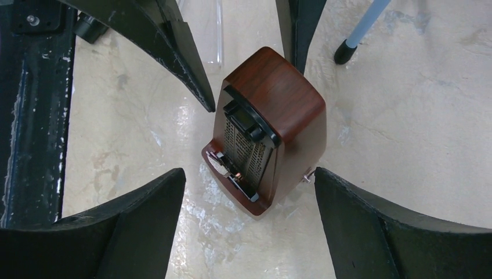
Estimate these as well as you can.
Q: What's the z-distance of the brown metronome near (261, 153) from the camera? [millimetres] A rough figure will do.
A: approx. 124mm
